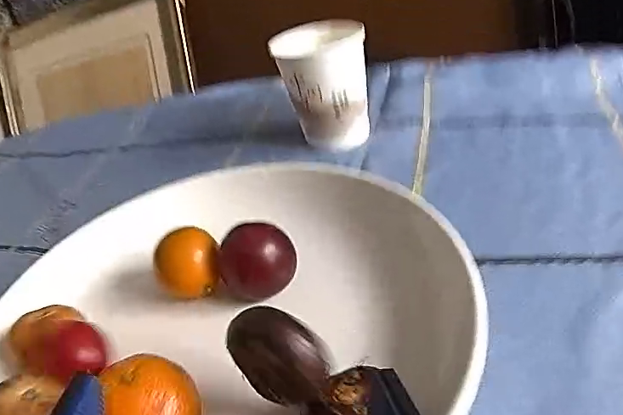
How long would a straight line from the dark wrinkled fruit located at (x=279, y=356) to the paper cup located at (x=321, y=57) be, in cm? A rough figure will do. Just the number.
25
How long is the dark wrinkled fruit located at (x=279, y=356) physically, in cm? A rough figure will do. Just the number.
4
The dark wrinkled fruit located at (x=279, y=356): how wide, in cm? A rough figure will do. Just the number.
3
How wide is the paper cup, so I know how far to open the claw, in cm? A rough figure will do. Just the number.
6
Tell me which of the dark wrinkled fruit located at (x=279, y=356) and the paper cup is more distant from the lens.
paper cup
